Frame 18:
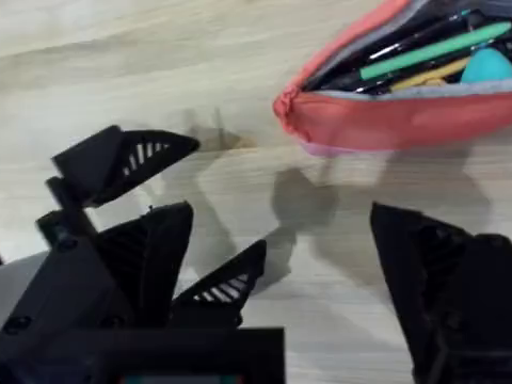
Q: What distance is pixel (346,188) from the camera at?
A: 369 millimeters.
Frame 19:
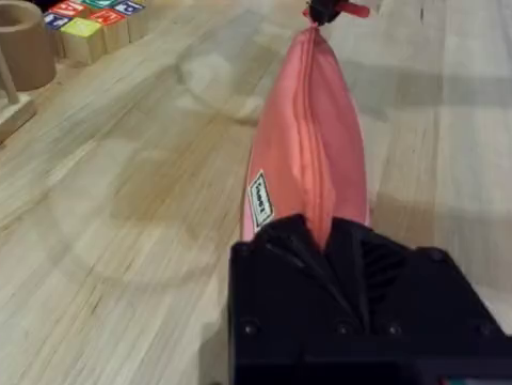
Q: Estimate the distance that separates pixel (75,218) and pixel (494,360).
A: 246 millimeters.
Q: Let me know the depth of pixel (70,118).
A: 326 millimeters.
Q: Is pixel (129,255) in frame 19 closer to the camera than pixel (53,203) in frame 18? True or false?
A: True.
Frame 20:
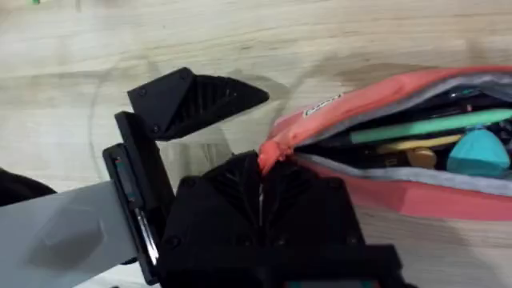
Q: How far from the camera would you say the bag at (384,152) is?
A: 249 millimeters.
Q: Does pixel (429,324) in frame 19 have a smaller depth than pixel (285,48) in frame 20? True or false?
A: True.
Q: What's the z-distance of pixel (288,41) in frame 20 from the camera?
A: 291 millimeters.
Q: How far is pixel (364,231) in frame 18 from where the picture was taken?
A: 367 millimeters.
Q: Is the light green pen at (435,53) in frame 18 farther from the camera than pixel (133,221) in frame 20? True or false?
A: True.
